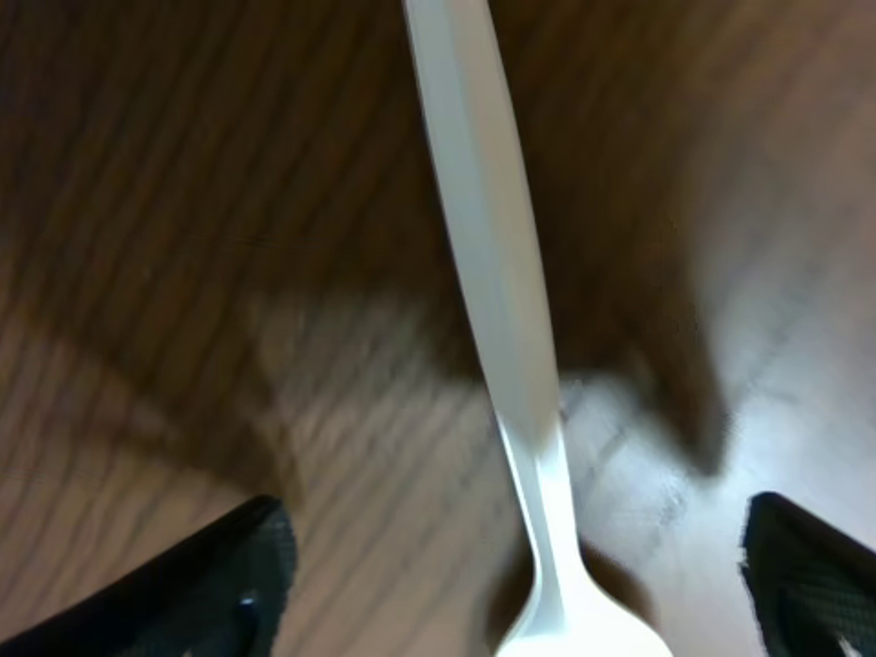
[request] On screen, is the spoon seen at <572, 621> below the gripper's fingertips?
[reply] yes
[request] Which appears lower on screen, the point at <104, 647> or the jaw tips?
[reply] the point at <104, 647>
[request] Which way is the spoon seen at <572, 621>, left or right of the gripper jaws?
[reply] right
